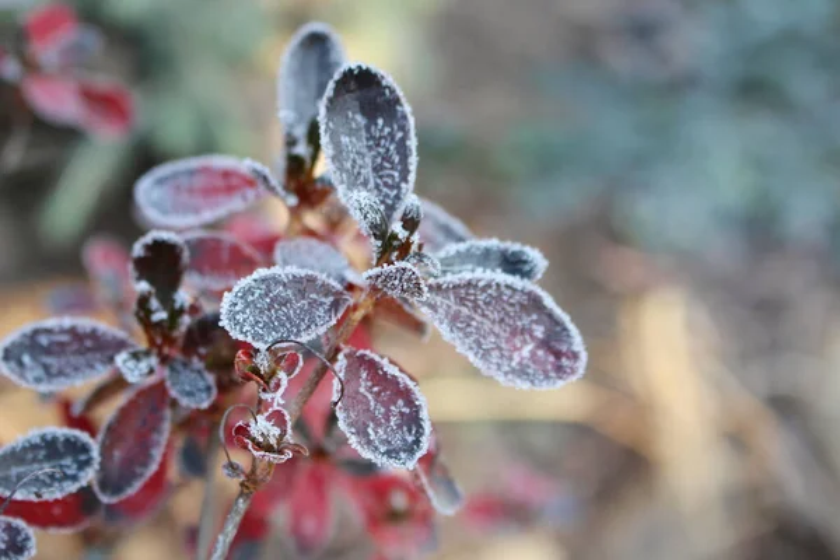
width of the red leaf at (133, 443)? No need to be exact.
1 centimetre
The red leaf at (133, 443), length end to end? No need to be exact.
2 centimetres
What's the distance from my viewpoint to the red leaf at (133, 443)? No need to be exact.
18 centimetres
